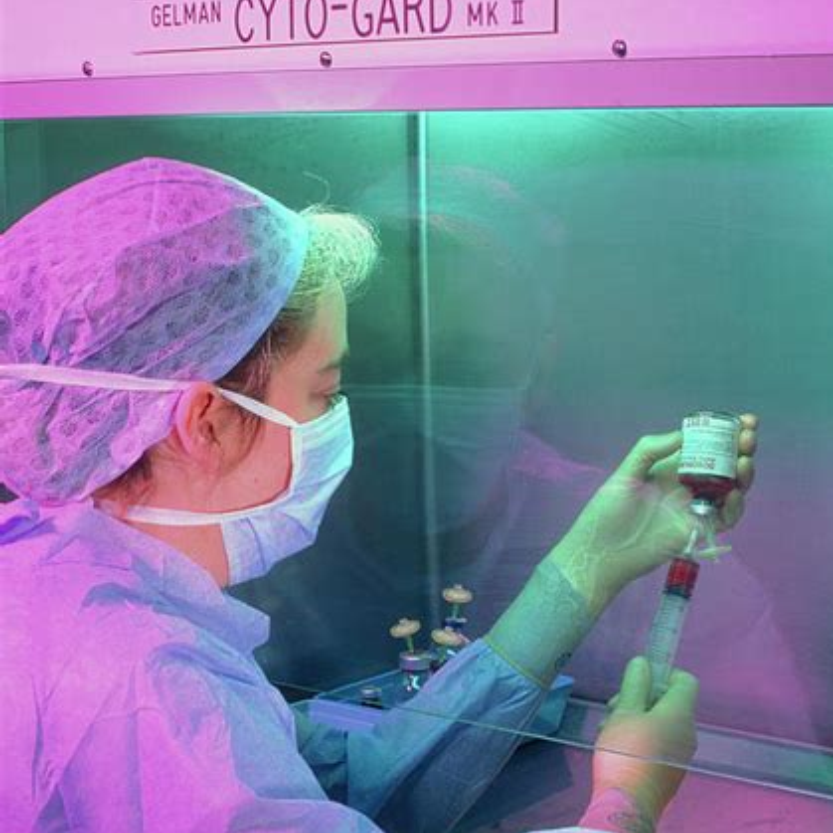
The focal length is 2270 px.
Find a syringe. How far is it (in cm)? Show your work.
Pixel: (670, 619)
Edge pixels: (649, 706), (694, 533)
Span in the image = √((694 − 649)² + (706 − 533)²) = 179 px
Actual span ≈ 13.7 cm
Distance = focal length × actual span ÷ span in the image = 2270 × 13.7 ÷ 179 = 173.7 cm
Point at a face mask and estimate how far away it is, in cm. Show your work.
Pixel: (287, 509)
Edge pixels: (225, 543), (348, 424)
Span in the image = √((348 − 225)² + (543 − 424)²) = 171 px
Actual span ≈ 11.8 cm
Distance = focal length × actual span ÷ span in the image = 2270 × 11.8 ÷ 171 = 156.6 cm
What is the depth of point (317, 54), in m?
1.497
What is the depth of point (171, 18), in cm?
155.3
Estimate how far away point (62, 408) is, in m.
1.470
